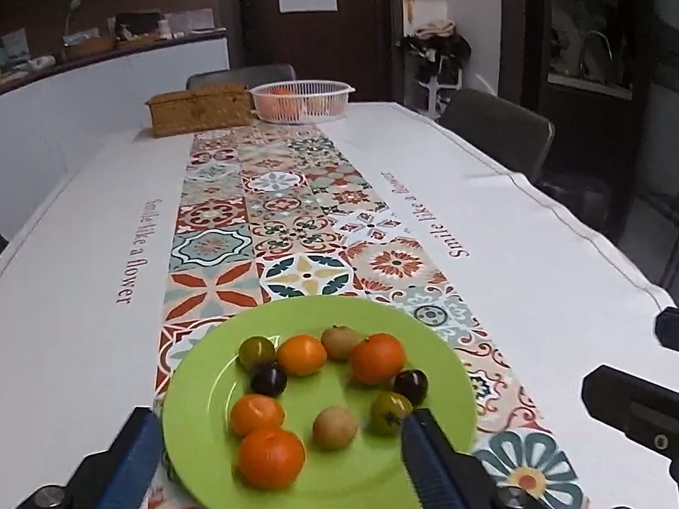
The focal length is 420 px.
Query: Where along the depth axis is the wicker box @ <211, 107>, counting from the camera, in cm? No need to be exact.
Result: 95
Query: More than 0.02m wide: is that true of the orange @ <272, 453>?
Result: Yes.
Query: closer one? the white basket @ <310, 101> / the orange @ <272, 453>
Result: orange
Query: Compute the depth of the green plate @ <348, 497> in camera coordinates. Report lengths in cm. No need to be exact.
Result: 23
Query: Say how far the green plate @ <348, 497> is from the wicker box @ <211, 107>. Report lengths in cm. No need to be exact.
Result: 96
